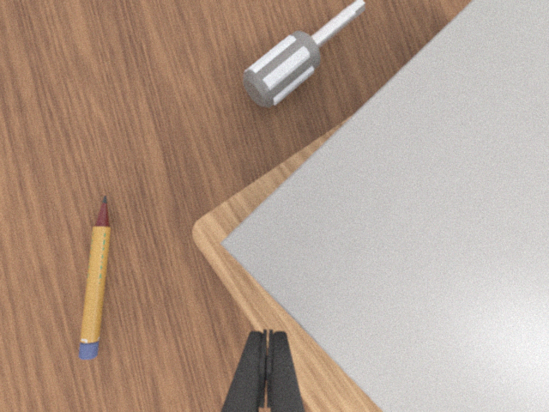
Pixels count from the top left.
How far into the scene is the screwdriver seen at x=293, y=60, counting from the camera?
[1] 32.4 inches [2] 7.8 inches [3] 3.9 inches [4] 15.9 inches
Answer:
2
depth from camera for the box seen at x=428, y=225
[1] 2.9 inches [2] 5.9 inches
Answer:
2
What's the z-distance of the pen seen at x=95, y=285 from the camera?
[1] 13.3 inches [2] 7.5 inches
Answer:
2
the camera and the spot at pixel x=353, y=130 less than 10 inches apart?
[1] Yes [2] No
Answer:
1
